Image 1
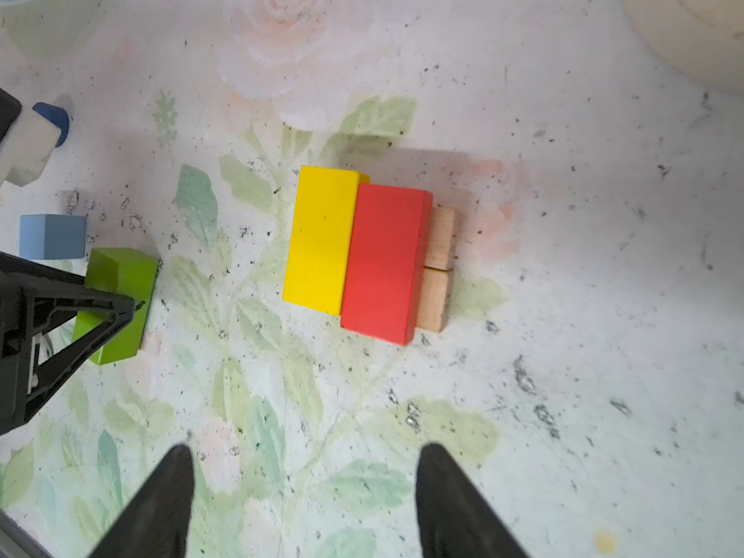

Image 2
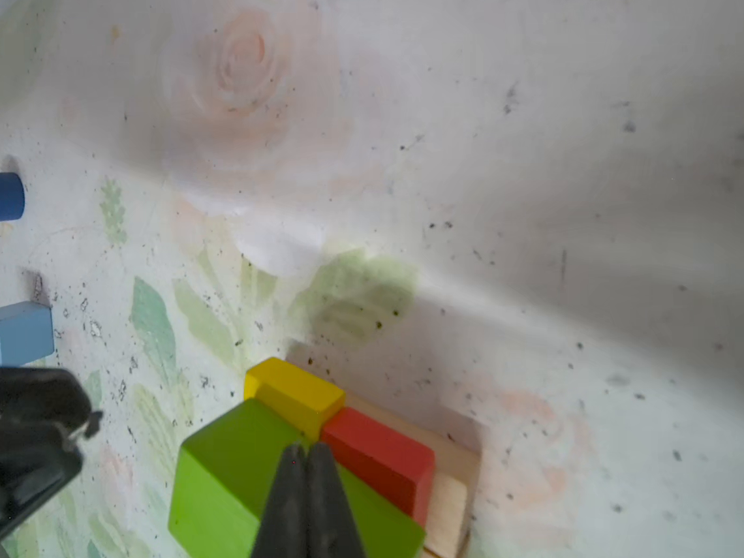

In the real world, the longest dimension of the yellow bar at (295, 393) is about 3.1 cm.
